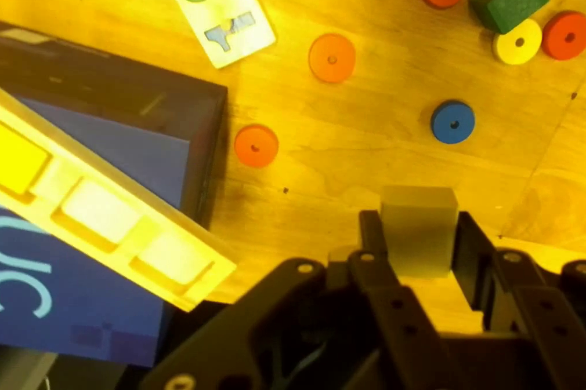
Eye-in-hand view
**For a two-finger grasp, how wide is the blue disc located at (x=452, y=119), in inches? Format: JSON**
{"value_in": 1.5}

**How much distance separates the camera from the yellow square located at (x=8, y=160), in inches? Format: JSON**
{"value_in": 9.0}

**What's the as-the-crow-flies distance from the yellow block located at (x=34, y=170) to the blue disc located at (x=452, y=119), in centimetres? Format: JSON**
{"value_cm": 29.8}

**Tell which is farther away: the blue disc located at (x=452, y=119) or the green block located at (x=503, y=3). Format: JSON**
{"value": "blue disc"}

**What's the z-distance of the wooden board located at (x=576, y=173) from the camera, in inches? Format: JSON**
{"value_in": 15.9}

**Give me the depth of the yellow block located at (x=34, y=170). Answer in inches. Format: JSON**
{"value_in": 9.1}

